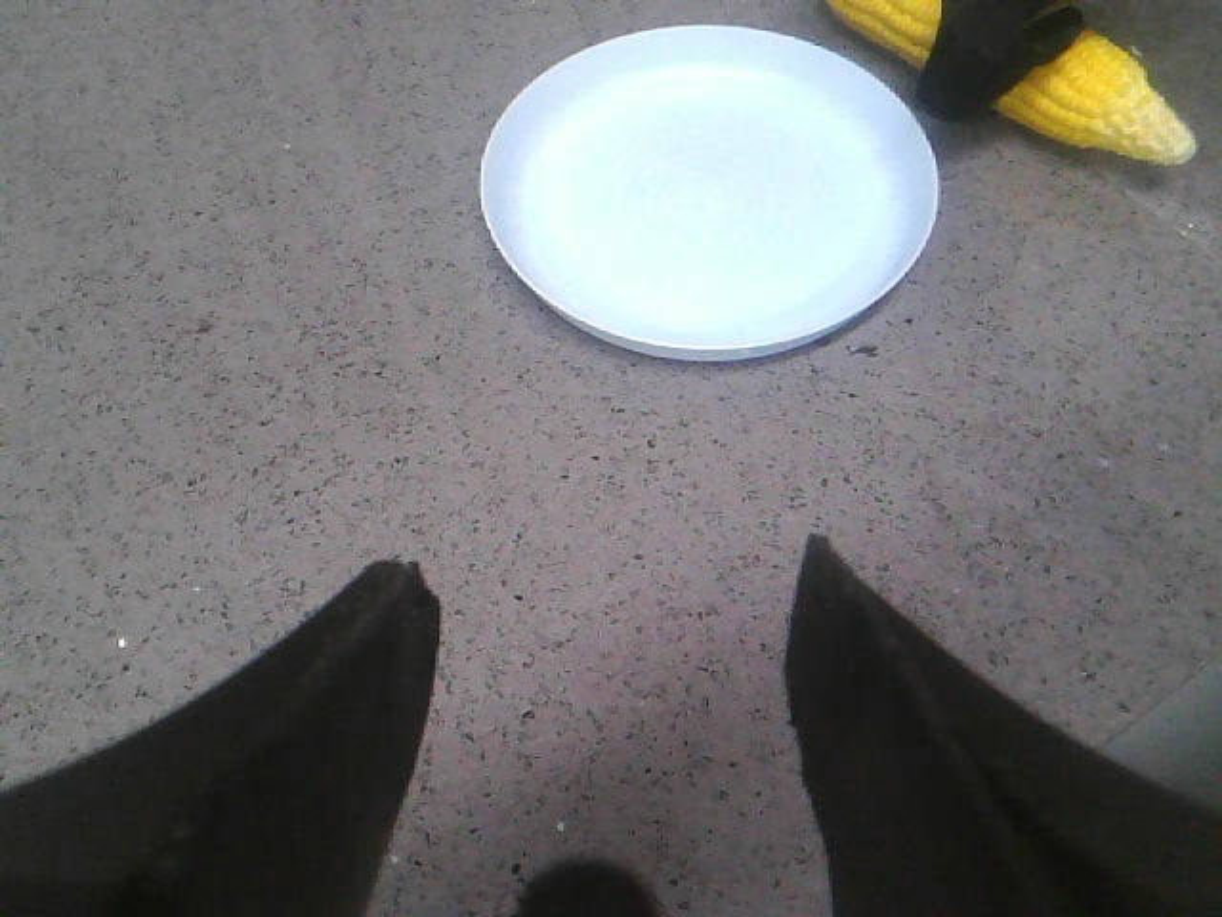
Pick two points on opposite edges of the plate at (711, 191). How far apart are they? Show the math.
True span ≈ 18.0 cm
Edges: (482, 192), (936, 192)
Span in pixels = 936 - 482 = 454 px
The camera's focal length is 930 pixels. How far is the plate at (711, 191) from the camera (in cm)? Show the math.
Depth = focal length · true span / span in pixels = 930 · 18.0 / 454 = 36.9 cm
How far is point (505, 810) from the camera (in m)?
0.27
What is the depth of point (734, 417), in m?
0.34
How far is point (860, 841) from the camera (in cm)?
9.6
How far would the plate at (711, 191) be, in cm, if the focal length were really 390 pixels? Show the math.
Depth = focal length · true span / span in pixels = 390 · 18.0 / 454 = 15.5 cm
